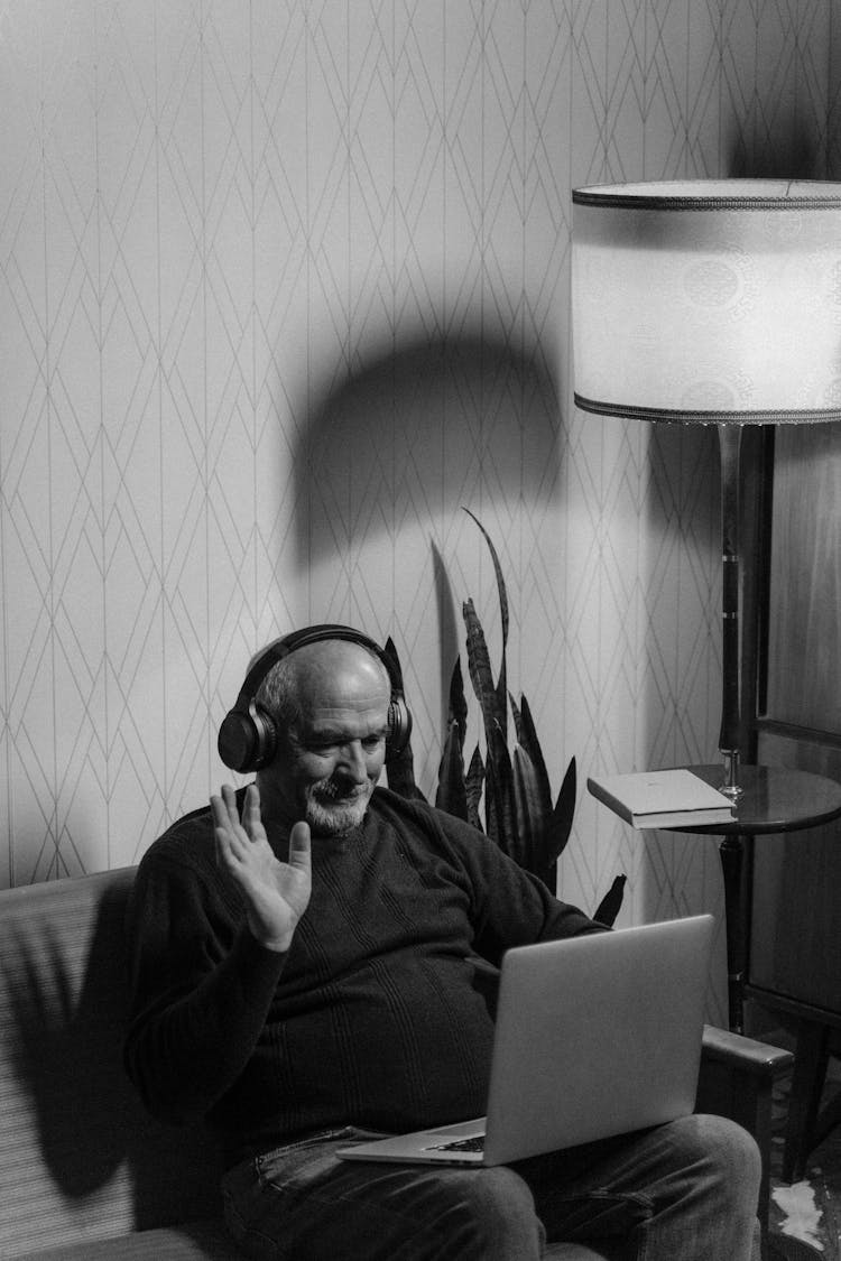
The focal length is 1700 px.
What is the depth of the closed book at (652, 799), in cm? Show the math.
Endpoints: (587, 780), (731, 819)
True span ≈ 24.4 cm
Span in the image = √((731 − 587)² + (819 − 780)²) = 149 px
Distance = focal length × true span ÷ span in the image = 1700 × 24.4 ÷ 149 = 278.4 cm
